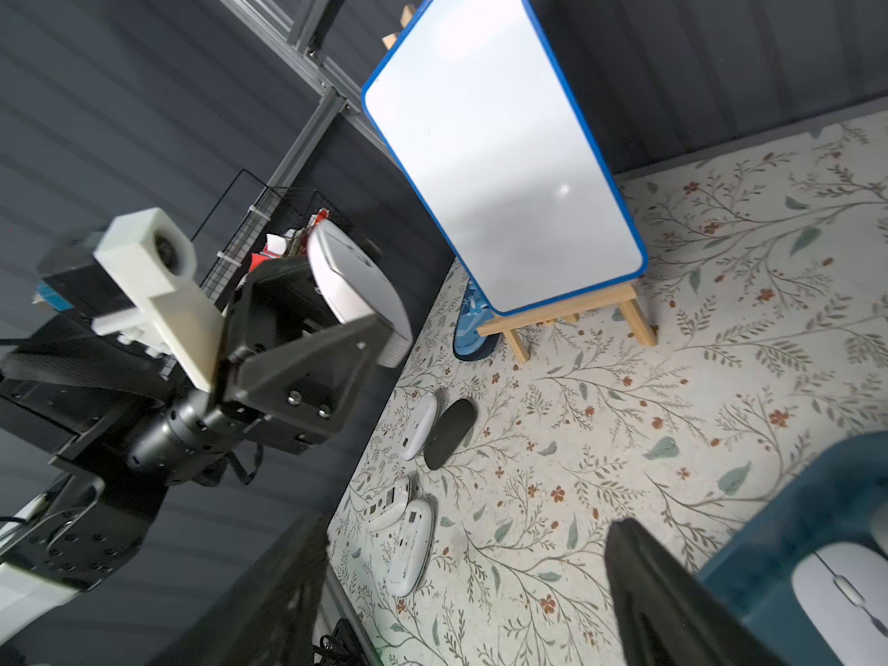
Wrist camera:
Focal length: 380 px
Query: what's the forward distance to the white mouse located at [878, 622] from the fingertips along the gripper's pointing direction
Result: 6.1 centimeters.
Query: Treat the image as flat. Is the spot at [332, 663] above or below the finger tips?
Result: Below.
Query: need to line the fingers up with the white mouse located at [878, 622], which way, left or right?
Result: Right.
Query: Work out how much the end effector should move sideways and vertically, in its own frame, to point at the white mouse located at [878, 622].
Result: Right 23.2 centimeters; down 15.1 centimeters.
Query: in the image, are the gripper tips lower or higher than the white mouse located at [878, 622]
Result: Higher.
